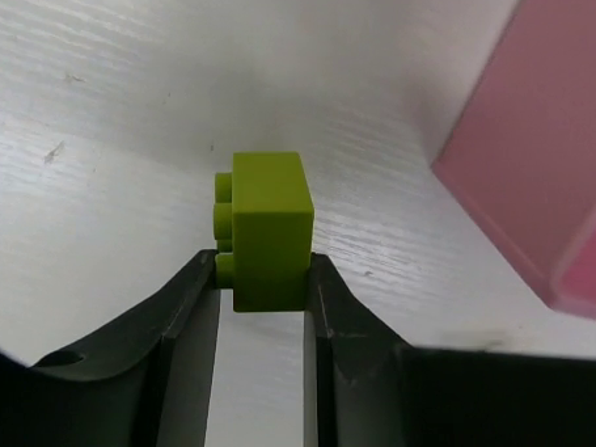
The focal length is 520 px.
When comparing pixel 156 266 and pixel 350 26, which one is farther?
pixel 156 266

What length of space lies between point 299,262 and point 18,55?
101 mm

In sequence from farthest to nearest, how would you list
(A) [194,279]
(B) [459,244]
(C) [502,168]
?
(B) [459,244], (C) [502,168], (A) [194,279]

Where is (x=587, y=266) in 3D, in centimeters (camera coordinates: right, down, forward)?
(8.1, 1.2, 14.6)

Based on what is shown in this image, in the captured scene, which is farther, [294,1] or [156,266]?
[156,266]

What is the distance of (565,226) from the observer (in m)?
0.116

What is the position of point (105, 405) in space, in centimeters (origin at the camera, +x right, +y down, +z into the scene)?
(-1.8, 1.7, 4.9)

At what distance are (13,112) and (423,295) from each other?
0.163 m

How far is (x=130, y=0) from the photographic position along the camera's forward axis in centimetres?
14.2

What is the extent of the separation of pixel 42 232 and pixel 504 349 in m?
0.203

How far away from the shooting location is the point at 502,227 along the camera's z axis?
0.453ft

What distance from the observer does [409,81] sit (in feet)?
0.544

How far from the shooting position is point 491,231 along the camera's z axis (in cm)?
14.2

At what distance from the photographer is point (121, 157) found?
16.4 cm

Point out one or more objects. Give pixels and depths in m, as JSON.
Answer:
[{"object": "wide pink plastic bin", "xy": [563, 112], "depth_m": 0.125}, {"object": "white table", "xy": [54, 46], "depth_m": 0.145}, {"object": "small yellow-green plastic brick", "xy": [273, 218], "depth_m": 0.125}]

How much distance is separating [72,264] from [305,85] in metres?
0.103

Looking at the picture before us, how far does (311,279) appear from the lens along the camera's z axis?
12.5 cm

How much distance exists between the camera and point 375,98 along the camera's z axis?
16.7 centimetres
